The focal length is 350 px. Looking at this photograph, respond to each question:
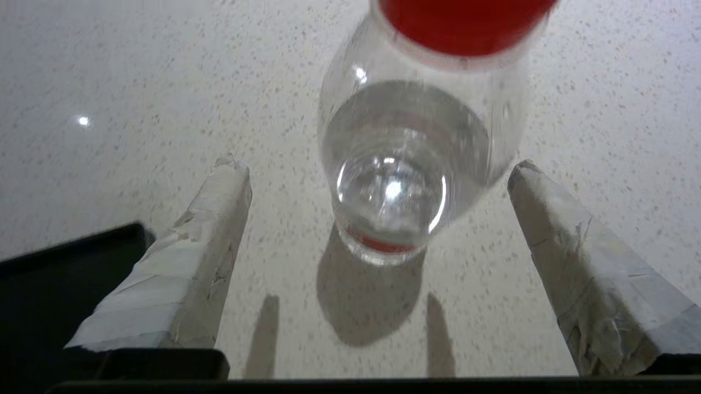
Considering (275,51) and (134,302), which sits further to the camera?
(275,51)

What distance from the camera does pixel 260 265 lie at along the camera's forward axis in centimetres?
24.5

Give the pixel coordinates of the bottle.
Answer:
(411,164)

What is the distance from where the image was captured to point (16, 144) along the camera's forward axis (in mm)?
276

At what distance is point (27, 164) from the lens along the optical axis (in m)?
0.271

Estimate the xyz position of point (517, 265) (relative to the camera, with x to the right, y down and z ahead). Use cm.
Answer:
(11.1, 4.5, 23.4)

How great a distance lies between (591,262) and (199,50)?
319 mm

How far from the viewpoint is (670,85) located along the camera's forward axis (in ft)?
0.861

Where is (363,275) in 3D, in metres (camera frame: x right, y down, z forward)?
(0.008, 0.053, 0.240)

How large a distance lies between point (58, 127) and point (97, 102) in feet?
0.115

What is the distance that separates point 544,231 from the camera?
9.5 centimetres

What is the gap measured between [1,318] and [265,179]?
7.72 inches

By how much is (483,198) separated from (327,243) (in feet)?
0.371

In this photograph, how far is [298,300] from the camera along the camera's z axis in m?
0.237

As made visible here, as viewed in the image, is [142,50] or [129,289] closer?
[129,289]

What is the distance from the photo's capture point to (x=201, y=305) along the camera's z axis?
0.256ft

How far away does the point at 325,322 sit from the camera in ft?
0.763
